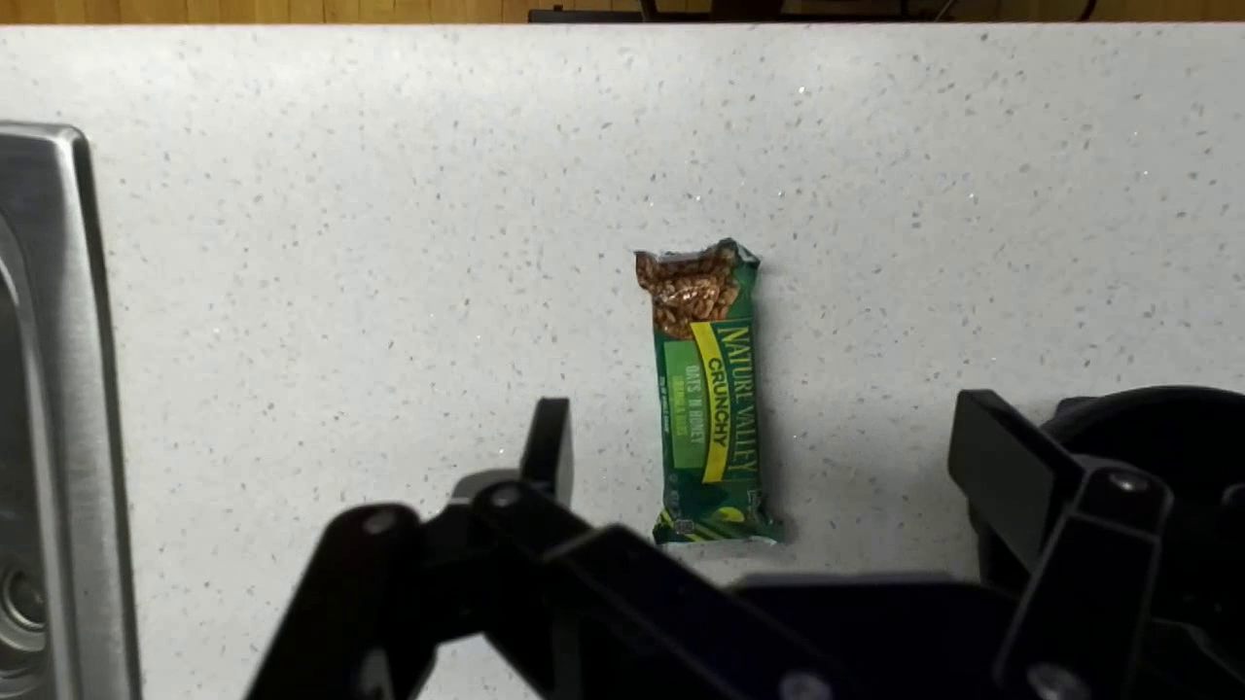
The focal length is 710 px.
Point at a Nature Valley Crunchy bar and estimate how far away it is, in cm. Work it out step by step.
Position in the image: (697, 283)
Endpoints: (698, 253), (717, 539)
Size in pixels = √((717 - 698)² + (539 - 253)²) = 287 px
Physical size ≈ 12.0 cm
Depth = focal length · physical size / size in pixels = 710 · 12.0 / 287 = 29.7 cm
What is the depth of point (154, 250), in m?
0.32
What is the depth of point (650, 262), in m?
0.29
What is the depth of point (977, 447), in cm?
15.0
